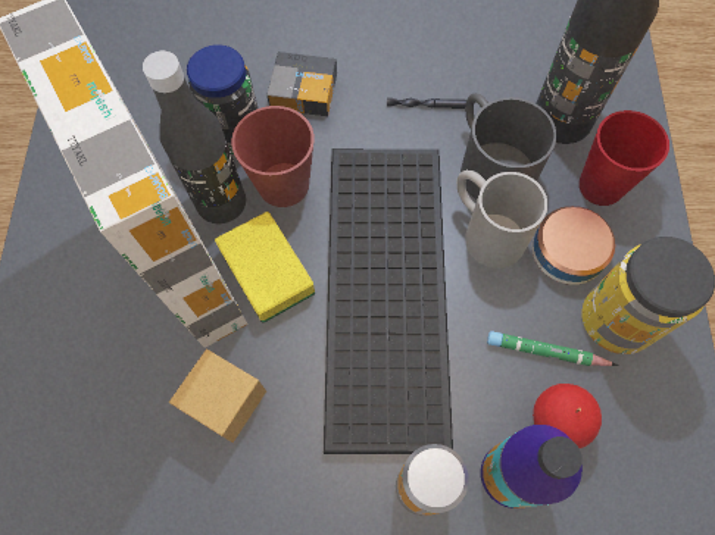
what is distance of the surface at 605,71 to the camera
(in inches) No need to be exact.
Around 25 inches.
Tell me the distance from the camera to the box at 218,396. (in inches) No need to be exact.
Around 23 inches.
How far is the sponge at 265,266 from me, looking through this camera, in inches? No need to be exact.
Around 26 inches.
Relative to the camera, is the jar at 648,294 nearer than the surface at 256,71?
Yes.
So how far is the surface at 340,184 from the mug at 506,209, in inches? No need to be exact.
Around 8 inches.
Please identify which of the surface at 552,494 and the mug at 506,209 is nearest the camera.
The surface at 552,494.
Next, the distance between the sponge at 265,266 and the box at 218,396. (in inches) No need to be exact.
Around 6 inches.
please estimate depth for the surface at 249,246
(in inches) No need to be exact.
Around 27 inches.
